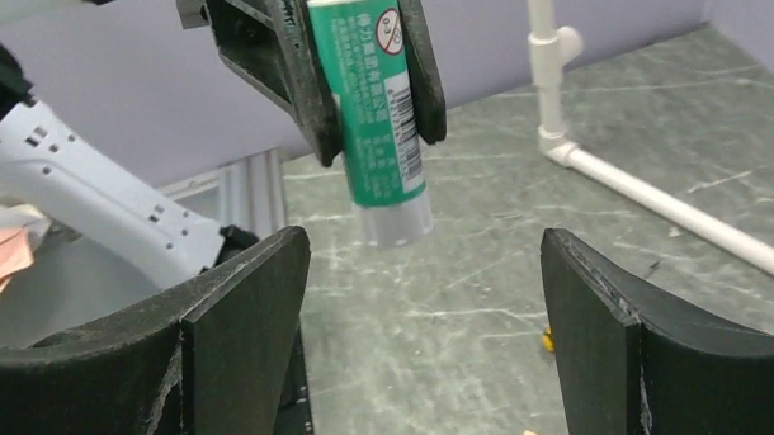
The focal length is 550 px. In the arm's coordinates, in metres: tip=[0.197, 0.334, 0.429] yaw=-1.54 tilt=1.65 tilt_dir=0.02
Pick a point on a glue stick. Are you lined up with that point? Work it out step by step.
Glue stick: pixel (355, 20)
Going straight down, the gripper lands at: (425, 240)
Error right in the picture ≈ -0.004 m
Error up in the picture ≈ 0.013 m
Picture right, in the arm's axes = (cos(yaw), sin(yaw)) = (cos(-1.54), sin(-1.54)) = (0.031, -1.000)
Picture up, in the arm's axes = (-sin(yaw), cos(yaw)) = (1.000, 0.031)
Move = error right × picture right + error up × picture up = -0.004 × (0.031, -1.000) + 0.013 × (1.000, 0.031) = (0.013, 0.004) m
New position = tip + move = (0.197, 0.334) + (0.013, 0.004) = (0.210, 0.338) m
Distance to move = √(0.013² + 0.004²) = 0.014 m
Lined up (within 0.02 m)? 0.014 < 0.02, so yes
